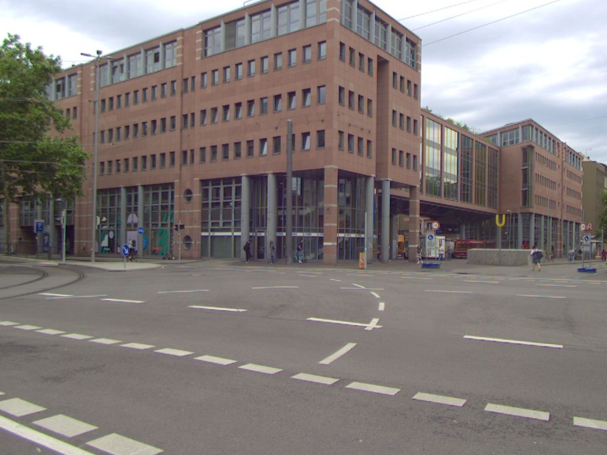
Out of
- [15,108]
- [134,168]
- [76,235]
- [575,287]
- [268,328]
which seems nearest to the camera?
[268,328]

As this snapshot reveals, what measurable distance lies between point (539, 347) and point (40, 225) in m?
65.1

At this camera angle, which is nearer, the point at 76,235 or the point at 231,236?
the point at 231,236

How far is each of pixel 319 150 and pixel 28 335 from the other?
33524mm

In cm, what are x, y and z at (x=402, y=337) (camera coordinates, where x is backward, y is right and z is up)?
(-833, 150, -162)

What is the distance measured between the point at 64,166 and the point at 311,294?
34136 millimetres

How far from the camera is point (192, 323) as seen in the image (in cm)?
881

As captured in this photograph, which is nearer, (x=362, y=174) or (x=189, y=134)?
(x=362, y=174)

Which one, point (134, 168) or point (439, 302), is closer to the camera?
point (439, 302)

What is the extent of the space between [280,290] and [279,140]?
29097 mm

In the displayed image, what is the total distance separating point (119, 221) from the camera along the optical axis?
54346 mm

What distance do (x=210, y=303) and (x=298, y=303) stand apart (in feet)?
6.16

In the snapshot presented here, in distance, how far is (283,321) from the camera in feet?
30.9

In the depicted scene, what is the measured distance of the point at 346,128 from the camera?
41.4 m

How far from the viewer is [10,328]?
26.5 feet

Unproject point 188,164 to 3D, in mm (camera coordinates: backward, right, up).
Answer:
(-48681, -10248, 5419)

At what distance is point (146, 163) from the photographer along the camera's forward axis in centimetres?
5199

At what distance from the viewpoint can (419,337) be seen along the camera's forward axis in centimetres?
842

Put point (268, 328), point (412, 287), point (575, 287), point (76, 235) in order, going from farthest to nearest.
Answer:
point (76, 235) > point (575, 287) > point (412, 287) > point (268, 328)

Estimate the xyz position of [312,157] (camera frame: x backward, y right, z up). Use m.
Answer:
(-40.45, 0.66, 4.98)

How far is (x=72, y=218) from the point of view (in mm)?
59364

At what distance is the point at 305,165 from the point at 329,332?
33467 millimetres

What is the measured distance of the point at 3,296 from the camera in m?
12.9
